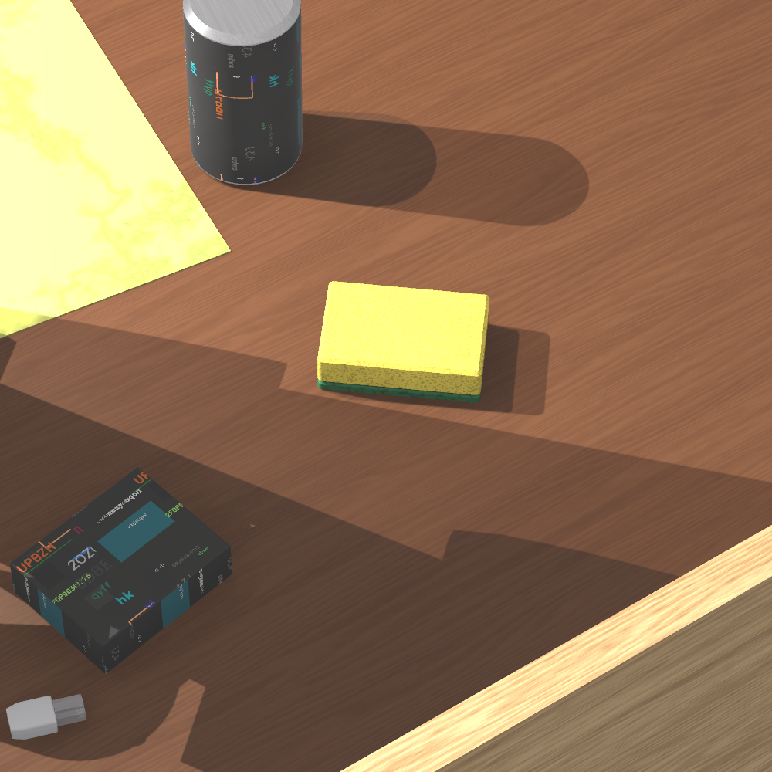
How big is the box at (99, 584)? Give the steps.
Actual size ≈ 9.3 cm
Edges: (50, 624), (191, 512)
Apparent size = sqrt((191 - 50)^2 + (624 - 512)^2) = 180 px
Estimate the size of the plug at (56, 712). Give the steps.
Actual size ≈ 3.8 cm
Edges: (8, 723), (84, 706)
Apparent size = sqrt((84 - 8)^2 + (723 - 706)^2) = 78 px
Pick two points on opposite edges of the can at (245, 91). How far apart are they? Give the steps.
Actual size ≈ 6.5 cm
Edges: (187, 92), (301, 91)
Apparent size = sqrt((301 - 187)^2 + (92 - 91)^2) = 114 px
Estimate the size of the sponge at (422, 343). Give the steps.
Actual size ≈ 9.0 cm
Edges: (321, 334), (485, 349)
Apparent size = sqrt((485 - 321)^2 + (349 - 334)^2) = 165 px
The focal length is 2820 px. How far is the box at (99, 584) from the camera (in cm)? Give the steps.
Distance from the camera = focal length * actual size / apparent size = 2820 * 9.3 / 180 = 145.7 cm
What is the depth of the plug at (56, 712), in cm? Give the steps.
Distance from the camera = focal length * actual size / apparent size = 2820 * 3.8 / 78 = 137.4 cm
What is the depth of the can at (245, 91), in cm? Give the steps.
Distance from the camera = focal length * actual size / apparent size = 2820 * 6.5 / 114 = 160.8 cm
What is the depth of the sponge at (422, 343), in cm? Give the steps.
Distance from the camera = focal length * actual size / apparent size = 2820 * 9.0 / 165 = 153.8 cm
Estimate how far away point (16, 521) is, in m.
1.495
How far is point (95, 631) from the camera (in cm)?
142.0
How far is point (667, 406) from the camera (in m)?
1.550
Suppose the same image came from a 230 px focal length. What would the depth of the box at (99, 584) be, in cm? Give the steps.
Distance from the camera = focal length * actual size / apparent size = 230 * 9.3 / 180 = 11.9 cm
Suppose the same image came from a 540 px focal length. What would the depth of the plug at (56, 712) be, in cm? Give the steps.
Distance from the camera = focal length * actual size / apparent size = 540 * 3.8 / 78 = 26.3 cm
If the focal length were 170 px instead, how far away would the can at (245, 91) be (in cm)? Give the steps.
Distance from the camera = focal length * actual size / apparent size = 170 * 6.5 / 114 = 9.7 cm
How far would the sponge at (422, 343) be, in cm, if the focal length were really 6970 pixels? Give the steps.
Distance from the camera = focal length * actual size / apparent size = 6970 * 9.0 / 165 = 380.2 cm
